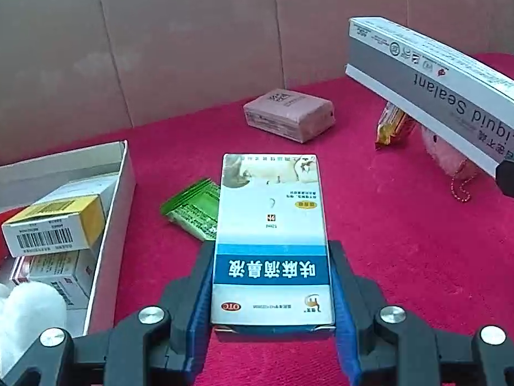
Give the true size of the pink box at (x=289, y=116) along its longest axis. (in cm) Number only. 8.4
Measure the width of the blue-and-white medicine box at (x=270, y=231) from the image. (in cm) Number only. 3.5
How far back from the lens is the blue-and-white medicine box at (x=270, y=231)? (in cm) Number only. 10.6
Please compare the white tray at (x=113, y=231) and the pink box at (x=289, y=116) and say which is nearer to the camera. white tray
